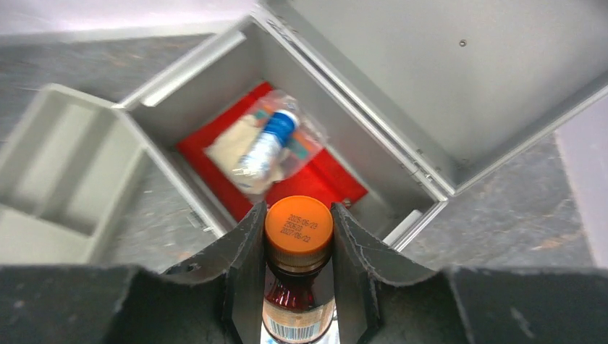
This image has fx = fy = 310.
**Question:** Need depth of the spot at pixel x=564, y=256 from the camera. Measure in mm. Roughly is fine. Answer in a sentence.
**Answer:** As far as I can tell, the spot at pixel x=564, y=256 is 366mm from the camera.

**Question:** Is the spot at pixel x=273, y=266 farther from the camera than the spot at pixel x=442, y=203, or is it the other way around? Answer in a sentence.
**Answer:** Measured from the camera, the farther of the spot at pixel x=273, y=266 and the spot at pixel x=442, y=203 is the spot at pixel x=442, y=203.

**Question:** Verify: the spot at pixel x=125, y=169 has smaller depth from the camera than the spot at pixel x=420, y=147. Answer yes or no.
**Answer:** No.

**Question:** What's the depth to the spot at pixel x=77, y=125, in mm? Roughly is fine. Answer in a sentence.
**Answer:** Looking through the camera, the spot at pixel x=77, y=125 is about 388mm away.

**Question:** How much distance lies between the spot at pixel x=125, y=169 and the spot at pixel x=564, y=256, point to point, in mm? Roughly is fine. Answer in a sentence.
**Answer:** Between the spot at pixel x=125, y=169 and the spot at pixel x=564, y=256, the distance is 532mm.

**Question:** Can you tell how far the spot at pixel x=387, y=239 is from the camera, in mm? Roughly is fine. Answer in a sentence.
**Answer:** The picture puts the spot at pixel x=387, y=239 at a depth of 260mm.

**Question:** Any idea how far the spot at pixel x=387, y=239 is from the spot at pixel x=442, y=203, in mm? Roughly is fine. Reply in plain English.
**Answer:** Straight-line distance, the spot at pixel x=387, y=239 to the spot at pixel x=442, y=203: 53mm.

